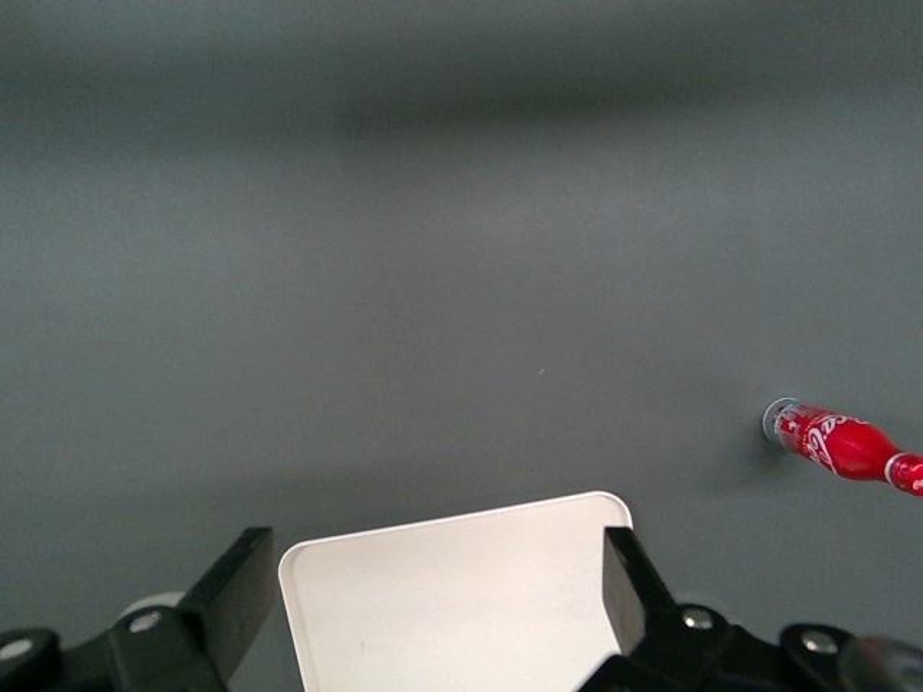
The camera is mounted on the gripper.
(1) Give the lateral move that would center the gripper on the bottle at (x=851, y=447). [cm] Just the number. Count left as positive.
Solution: -32
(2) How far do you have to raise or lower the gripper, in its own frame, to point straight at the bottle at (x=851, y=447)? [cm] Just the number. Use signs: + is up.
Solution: -7
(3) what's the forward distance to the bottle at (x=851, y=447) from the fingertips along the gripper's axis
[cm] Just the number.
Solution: 29
